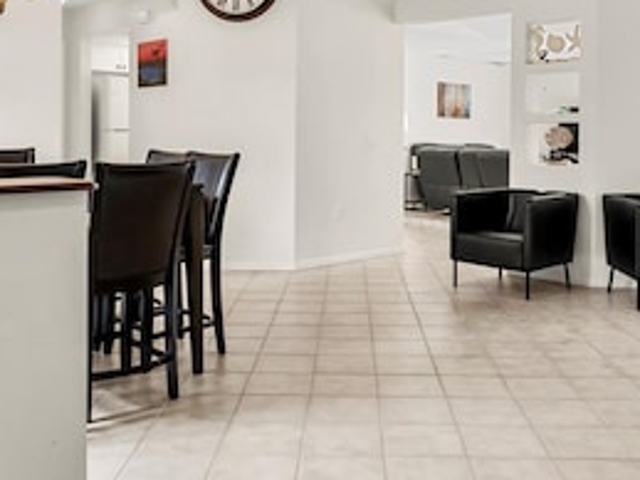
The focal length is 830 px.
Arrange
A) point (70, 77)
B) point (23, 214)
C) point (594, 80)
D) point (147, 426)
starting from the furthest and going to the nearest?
point (70, 77) → point (594, 80) → point (147, 426) → point (23, 214)

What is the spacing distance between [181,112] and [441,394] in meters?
3.94

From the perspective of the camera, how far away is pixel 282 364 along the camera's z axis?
13.4 ft

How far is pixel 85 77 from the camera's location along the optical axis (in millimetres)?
8908

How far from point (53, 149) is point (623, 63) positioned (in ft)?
14.4

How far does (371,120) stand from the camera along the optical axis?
7.30m

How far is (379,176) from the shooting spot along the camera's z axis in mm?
7462

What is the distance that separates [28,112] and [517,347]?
421cm

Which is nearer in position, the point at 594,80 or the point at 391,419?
the point at 391,419

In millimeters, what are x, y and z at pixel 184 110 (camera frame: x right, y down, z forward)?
(-1121, -1084, 6765)

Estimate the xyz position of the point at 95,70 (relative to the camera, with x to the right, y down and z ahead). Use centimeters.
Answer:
(-262, -199, 952)

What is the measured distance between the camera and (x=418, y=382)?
12.6 feet

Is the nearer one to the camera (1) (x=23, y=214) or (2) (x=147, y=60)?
(1) (x=23, y=214)

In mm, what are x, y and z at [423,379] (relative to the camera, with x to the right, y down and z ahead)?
(478, 628, 3862)

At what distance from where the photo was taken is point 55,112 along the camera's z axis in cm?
650

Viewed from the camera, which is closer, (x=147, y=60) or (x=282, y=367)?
(x=282, y=367)

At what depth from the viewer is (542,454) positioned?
117 inches

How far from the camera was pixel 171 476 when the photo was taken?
9.14ft

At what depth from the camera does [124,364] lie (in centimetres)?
381

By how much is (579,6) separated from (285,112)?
2.37 metres

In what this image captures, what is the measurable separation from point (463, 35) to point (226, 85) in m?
5.12

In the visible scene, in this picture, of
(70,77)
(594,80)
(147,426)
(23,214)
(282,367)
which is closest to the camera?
(23,214)

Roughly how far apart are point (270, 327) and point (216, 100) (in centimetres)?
252
